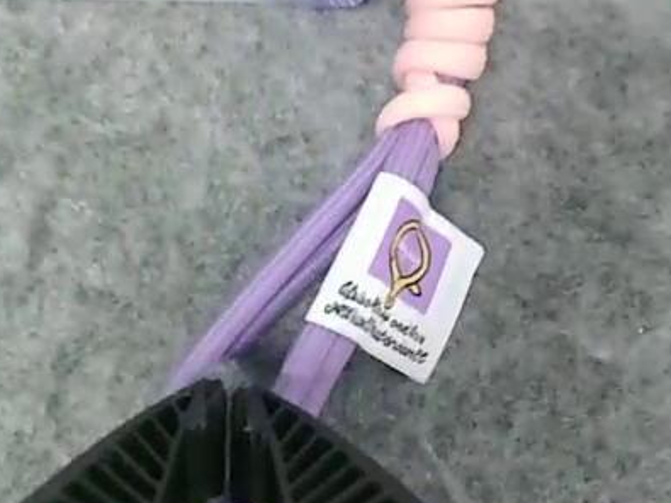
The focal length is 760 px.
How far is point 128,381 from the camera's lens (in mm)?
134

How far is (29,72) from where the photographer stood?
13.9cm

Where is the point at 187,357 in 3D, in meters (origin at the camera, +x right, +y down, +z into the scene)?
(-0.027, 0.019, 0.136)

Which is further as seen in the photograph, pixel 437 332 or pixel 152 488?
pixel 437 332

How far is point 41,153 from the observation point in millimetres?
137

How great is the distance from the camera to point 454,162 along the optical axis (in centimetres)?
15.0

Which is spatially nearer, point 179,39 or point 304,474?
point 304,474

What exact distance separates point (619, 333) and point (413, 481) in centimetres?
4.9

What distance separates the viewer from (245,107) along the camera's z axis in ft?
0.476

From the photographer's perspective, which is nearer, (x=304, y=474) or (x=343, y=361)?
(x=304, y=474)

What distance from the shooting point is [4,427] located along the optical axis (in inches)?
5.09

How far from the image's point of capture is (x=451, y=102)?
145 millimetres

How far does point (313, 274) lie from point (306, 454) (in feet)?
0.128

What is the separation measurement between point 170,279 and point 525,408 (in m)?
0.070

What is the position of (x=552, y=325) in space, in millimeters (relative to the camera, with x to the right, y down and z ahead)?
(41, 14, 148)

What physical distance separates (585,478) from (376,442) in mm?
40

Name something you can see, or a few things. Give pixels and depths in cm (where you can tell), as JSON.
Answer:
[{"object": "purple zipper cord", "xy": [318, 362]}, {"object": "white tag", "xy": [398, 279], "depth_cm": 13.8}, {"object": "pink coil", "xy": [449, 11], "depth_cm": 14.6}]

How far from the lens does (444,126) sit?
0.145 meters
